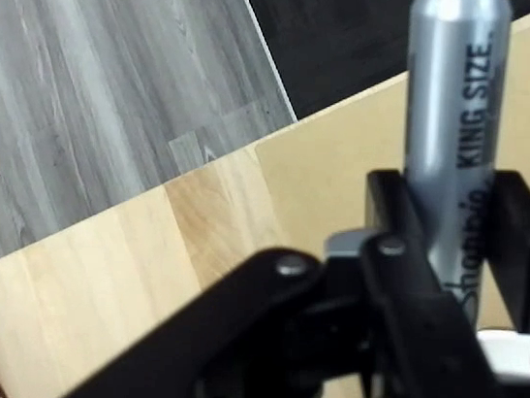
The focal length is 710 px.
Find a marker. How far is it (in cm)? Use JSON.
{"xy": [458, 9], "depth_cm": 14.3}
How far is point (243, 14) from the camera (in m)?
1.42
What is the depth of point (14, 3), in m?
1.54
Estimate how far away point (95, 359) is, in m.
0.52
